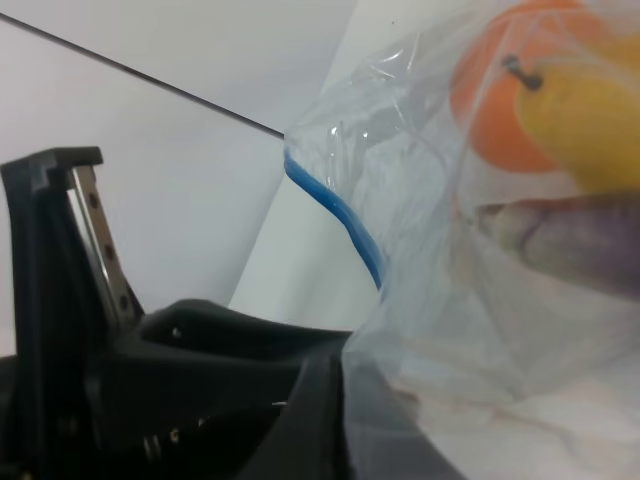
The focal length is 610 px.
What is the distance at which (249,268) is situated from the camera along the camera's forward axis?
732 mm

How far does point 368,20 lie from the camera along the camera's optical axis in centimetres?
63.0

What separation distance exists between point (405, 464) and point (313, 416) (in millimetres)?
17

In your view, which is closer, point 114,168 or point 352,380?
point 352,380

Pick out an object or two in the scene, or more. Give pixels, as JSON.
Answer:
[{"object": "clear plastic zip bag", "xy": [430, 250]}]

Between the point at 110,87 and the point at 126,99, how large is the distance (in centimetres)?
2.0

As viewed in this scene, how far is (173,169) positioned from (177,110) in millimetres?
70

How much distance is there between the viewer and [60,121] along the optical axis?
0.679 m

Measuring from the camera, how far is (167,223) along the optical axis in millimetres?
756

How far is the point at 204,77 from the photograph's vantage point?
68.5 centimetres

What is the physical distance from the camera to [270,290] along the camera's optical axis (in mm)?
637

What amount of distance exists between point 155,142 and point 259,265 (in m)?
0.187

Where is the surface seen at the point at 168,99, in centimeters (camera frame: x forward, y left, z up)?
(69.2, 17.4, 16.1)

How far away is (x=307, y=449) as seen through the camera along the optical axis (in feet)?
0.273

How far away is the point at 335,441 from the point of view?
8.9 cm

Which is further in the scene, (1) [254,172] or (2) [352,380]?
(1) [254,172]

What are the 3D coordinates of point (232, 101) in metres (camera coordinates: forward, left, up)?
(0.702, 0.103, 0.161)
